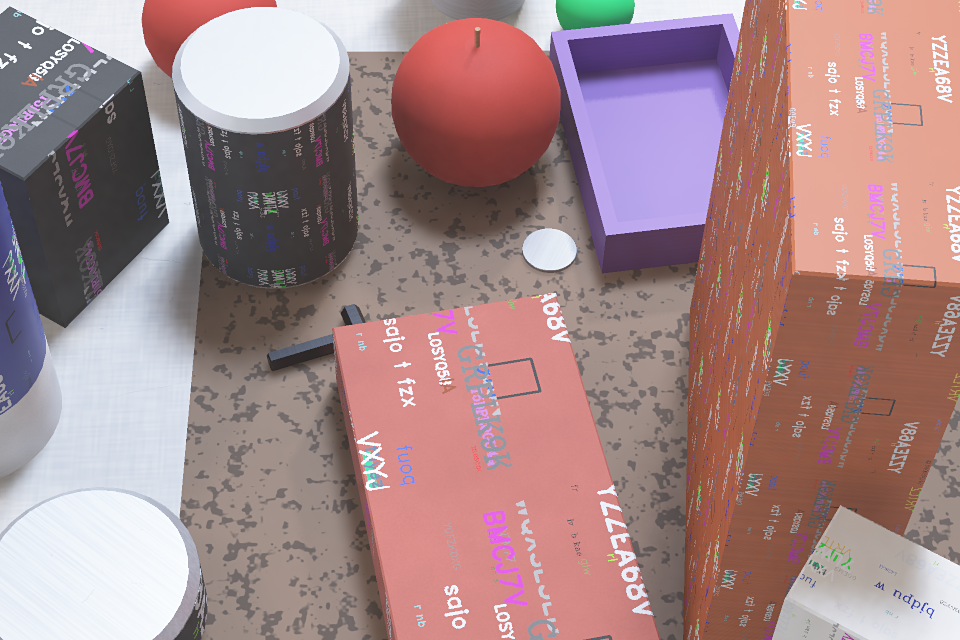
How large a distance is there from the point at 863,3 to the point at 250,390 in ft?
1.145

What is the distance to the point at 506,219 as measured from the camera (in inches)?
32.99

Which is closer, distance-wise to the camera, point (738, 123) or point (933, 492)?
point (738, 123)

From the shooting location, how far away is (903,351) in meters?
0.490

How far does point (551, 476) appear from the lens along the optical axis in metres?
0.706

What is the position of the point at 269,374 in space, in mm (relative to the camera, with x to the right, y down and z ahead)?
(-92, 24, 781)

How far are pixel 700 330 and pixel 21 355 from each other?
276 millimetres

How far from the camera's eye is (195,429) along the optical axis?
0.763 m

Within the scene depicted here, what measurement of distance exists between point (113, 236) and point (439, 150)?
0.494ft

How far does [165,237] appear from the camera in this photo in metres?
0.828

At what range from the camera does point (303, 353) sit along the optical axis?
0.780 metres

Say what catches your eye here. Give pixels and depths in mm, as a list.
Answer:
- box (74, 163): 742 mm
- can (269, 145): 731 mm

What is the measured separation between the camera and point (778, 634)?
53.2cm

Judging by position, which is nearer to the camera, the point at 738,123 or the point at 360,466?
the point at 738,123

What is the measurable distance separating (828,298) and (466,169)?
357mm

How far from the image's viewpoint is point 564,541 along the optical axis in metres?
0.688

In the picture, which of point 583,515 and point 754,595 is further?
point 583,515

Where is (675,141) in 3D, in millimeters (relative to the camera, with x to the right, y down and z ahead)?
(95, -87, 866)
